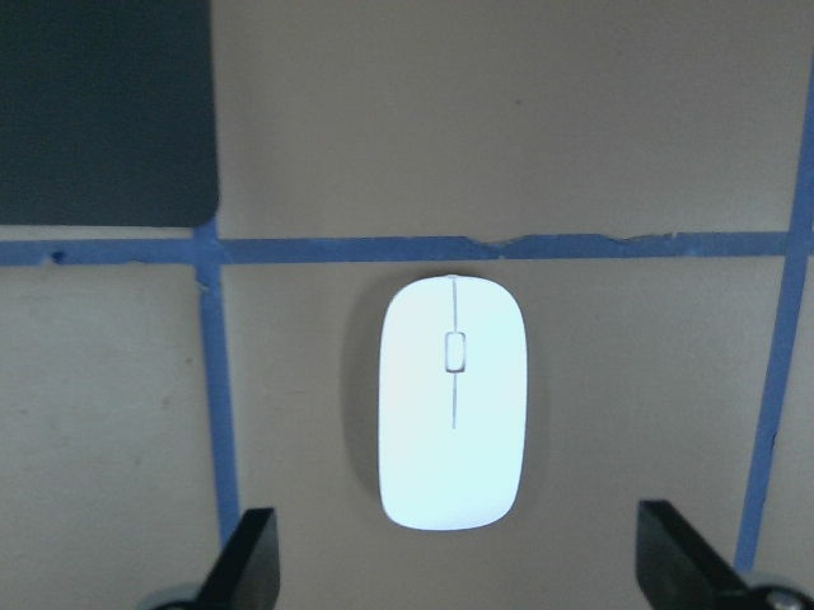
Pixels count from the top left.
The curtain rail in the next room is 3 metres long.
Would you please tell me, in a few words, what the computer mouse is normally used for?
Controlling a computer's pointer
Checking: how far is the mouse near 453,421 from my camera right now? Answer in a sentence.
The z-distance from the camera to the mouse near 453,421 is 22.7 centimetres.
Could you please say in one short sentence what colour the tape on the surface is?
The tape is blue.
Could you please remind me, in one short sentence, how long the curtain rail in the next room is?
The curtain rail is 3 metres long.
Tool frame: the mouse near 453,421's up/down offset from the tool axis? Answer in a sentence.
To line the gripper up with the mouse near 453,421 in its own frame, it must move 0.8 centimetres up.
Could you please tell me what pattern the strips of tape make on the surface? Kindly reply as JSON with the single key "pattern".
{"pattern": "grid"}
